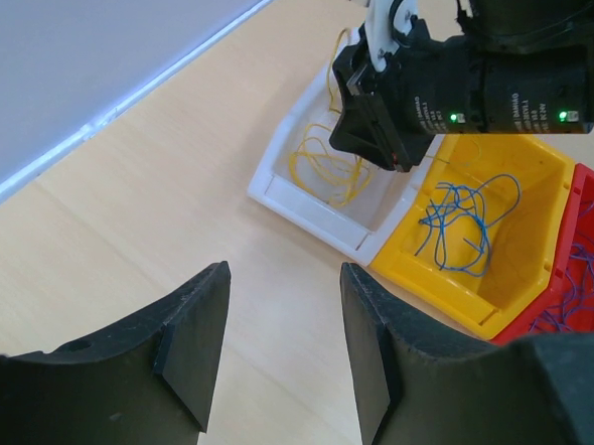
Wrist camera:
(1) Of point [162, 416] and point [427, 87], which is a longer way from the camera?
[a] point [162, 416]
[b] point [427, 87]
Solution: b
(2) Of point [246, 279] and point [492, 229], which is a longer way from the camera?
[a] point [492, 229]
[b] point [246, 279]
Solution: a
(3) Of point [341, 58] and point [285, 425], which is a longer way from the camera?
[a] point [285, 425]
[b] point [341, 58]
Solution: a
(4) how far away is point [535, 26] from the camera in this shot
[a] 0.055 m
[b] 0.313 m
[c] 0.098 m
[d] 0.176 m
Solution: d
